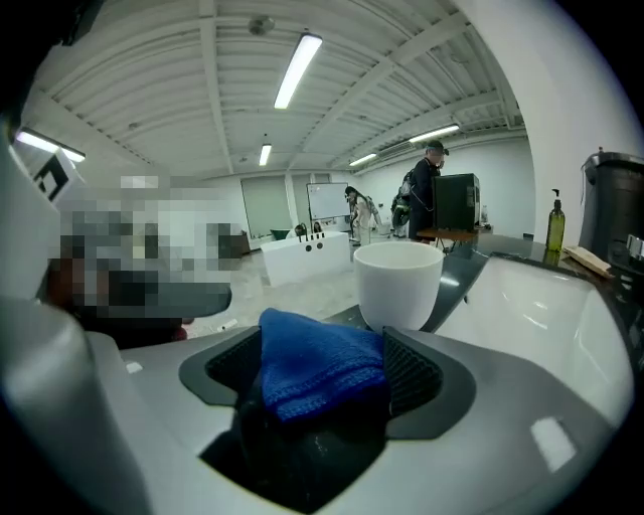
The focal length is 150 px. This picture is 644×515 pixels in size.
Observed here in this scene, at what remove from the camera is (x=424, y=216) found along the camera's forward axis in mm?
1429

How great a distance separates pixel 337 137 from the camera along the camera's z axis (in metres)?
3.445

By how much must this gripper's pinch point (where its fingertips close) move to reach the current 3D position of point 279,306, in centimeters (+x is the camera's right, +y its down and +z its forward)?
(-53.1, 59.8, 172.9)

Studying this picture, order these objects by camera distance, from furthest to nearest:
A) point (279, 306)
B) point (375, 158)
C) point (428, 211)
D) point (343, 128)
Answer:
point (375, 158), point (343, 128), point (279, 306), point (428, 211)

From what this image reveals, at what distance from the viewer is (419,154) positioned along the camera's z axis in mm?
3677

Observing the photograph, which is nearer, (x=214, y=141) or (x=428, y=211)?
(x=428, y=211)

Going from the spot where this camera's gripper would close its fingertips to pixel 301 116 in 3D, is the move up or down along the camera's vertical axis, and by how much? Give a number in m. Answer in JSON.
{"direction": "up", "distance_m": 2.787}

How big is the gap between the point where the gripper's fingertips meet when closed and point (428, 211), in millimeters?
1795

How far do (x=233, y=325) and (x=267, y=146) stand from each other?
3.407 metres

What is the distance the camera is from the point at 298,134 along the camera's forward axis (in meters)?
3.078

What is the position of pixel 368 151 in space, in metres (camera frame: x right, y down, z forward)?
(1.568, -3.459, 4.374)

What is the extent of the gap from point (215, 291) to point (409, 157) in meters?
5.634

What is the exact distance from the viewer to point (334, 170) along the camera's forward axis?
5209mm

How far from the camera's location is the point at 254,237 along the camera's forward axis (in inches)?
206.48

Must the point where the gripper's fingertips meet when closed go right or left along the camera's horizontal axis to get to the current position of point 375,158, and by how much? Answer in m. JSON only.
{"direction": "right", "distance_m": 1.895}

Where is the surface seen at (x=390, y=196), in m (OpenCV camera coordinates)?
(2.470, -2.089, 4.959)

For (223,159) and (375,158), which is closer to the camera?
(223,159)

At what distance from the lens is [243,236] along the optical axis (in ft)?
14.944

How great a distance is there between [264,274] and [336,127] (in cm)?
374.6

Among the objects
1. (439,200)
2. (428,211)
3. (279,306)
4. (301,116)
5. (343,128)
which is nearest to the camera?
(439,200)

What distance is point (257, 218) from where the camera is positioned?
514.0cm

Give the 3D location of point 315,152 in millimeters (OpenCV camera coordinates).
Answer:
(-191, -3155, 4147)

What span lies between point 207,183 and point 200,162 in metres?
1.186

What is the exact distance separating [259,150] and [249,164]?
3.136 feet

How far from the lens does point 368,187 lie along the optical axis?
218.69 inches

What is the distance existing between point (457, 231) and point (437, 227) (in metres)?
0.195

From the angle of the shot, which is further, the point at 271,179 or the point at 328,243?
the point at 271,179
